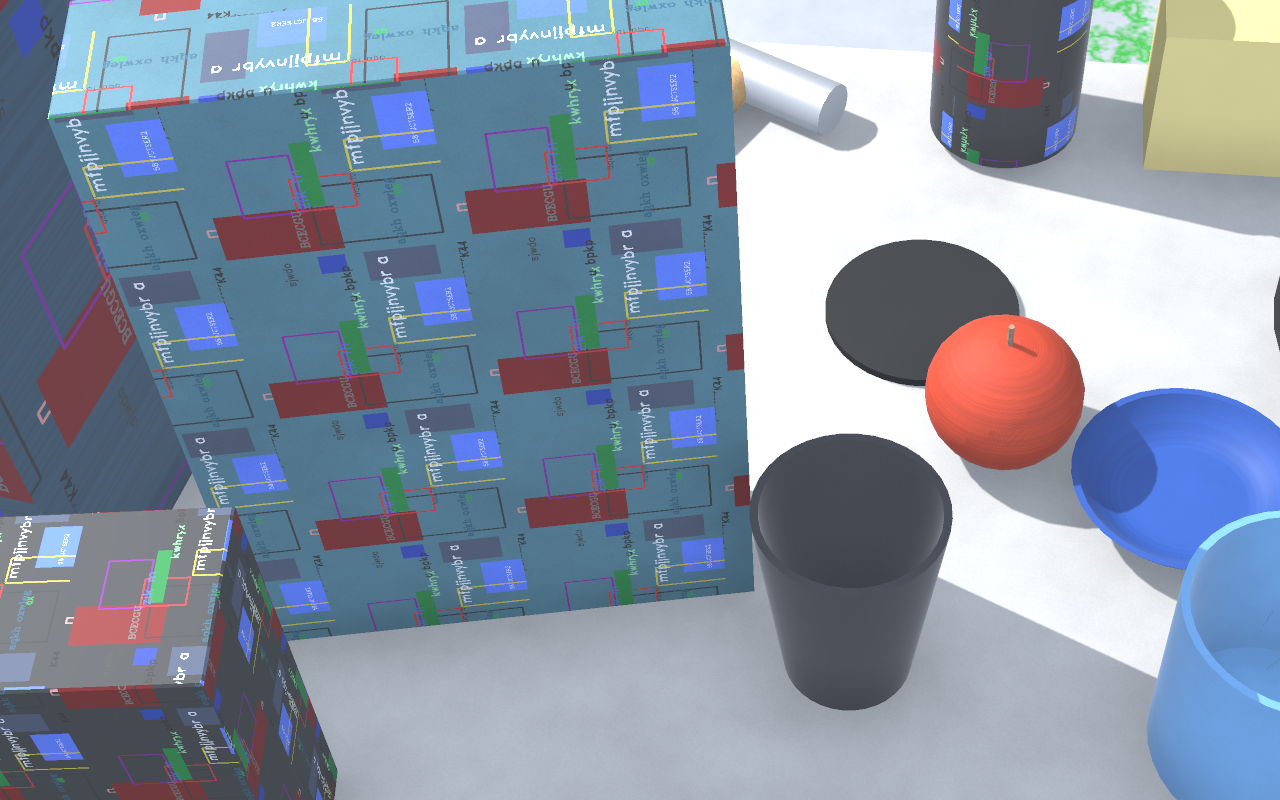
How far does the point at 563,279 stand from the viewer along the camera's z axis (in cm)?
61.7

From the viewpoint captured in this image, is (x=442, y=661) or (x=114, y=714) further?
(x=442, y=661)

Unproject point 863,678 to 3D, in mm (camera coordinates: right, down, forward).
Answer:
(83, 104, 701)

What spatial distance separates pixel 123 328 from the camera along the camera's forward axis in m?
0.74

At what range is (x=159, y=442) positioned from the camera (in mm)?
789

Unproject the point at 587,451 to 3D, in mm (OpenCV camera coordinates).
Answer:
(-19, 19, 685)

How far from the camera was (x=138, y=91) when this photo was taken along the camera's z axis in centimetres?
55.4

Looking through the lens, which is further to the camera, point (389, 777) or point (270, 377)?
point (389, 777)

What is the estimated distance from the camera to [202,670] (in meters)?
0.55

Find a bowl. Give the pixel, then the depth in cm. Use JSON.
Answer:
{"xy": [1175, 470], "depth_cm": 78.1}

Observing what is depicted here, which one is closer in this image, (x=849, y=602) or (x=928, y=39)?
(x=849, y=602)

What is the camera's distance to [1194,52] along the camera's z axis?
84.7 cm

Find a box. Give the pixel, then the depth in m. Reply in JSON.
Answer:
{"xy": [432, 290], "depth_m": 0.616}

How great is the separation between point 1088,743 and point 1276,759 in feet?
0.29

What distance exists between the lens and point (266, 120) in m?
0.56

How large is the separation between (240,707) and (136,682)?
45mm

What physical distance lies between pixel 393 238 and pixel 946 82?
1.240 feet

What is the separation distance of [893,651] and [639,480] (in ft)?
0.37

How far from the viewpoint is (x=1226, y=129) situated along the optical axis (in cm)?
87.8
